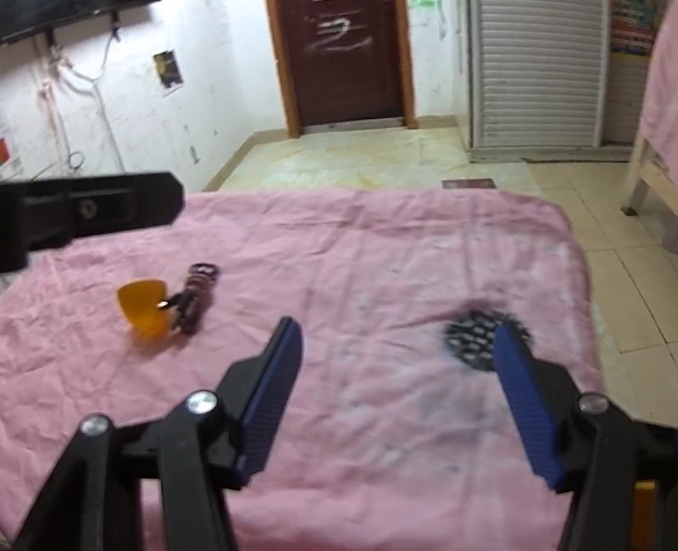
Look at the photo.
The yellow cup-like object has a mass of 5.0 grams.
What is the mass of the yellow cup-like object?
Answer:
The yellow cup-like object has a mass of 5.0 grams.
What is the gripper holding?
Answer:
The gripper doesn't appear to be holding anything; its jaws are open.
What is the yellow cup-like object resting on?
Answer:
It is resting on the pink cloth.
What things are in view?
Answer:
Pink cloth, yellow cup-like object, small dark object, black-and-white patterned item, door, shutter, gripper.
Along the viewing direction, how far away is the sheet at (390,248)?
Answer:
29.2 cm
